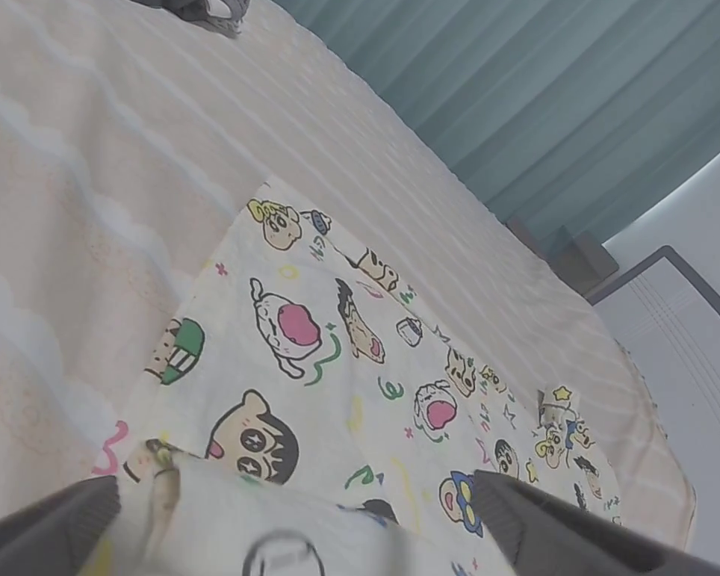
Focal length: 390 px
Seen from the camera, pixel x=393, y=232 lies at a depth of 16.7 inches.
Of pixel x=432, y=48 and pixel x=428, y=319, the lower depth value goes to pixel x=428, y=319.
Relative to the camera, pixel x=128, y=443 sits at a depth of 4.2 inches.
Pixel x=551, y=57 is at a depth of 49.7 inches.
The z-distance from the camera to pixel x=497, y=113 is 55.3 inches.
